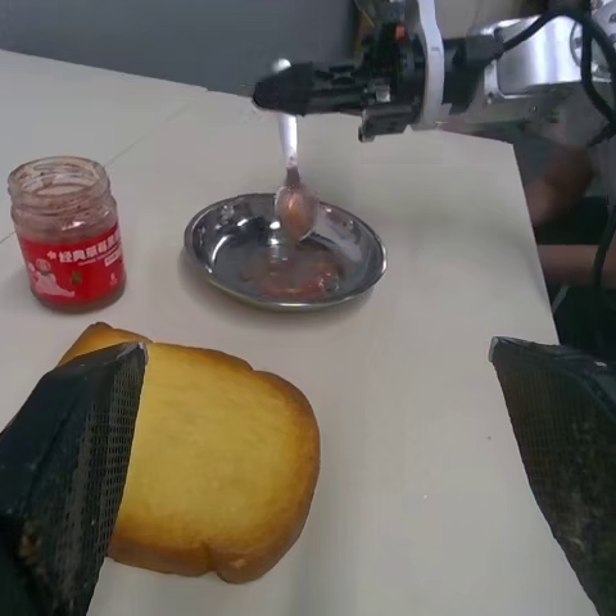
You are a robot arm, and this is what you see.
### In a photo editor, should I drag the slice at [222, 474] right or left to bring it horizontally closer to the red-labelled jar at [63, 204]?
left

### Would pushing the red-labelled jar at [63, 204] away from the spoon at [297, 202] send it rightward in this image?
no

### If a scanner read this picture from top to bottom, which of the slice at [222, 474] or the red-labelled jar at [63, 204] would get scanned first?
the red-labelled jar

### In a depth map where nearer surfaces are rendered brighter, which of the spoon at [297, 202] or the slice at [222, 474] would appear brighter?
the slice

